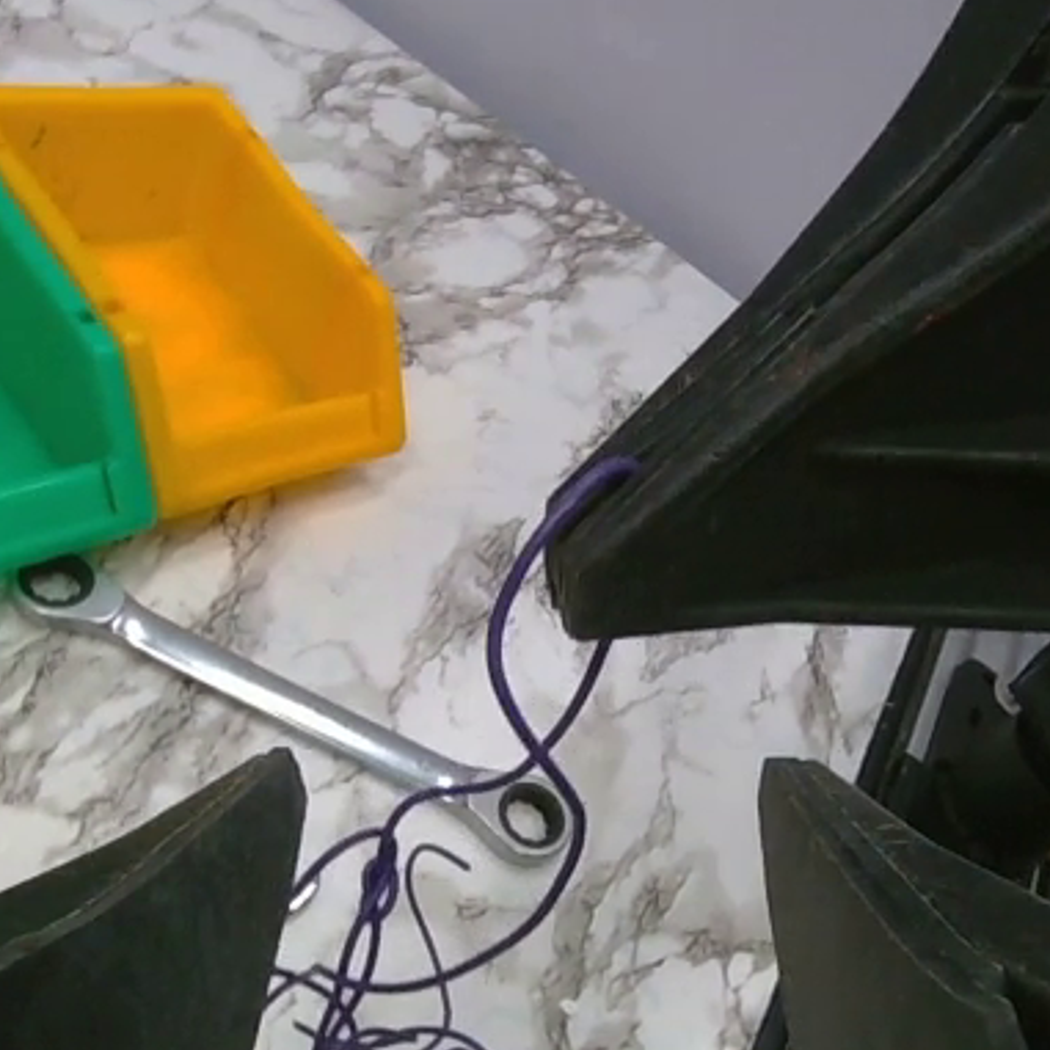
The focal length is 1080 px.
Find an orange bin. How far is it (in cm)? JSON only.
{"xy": [254, 329], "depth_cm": 51.3}
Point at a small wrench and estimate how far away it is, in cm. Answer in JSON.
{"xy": [70, 596], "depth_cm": 39.6}
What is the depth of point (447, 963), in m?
0.392
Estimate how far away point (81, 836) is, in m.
0.361
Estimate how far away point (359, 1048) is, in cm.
36.3
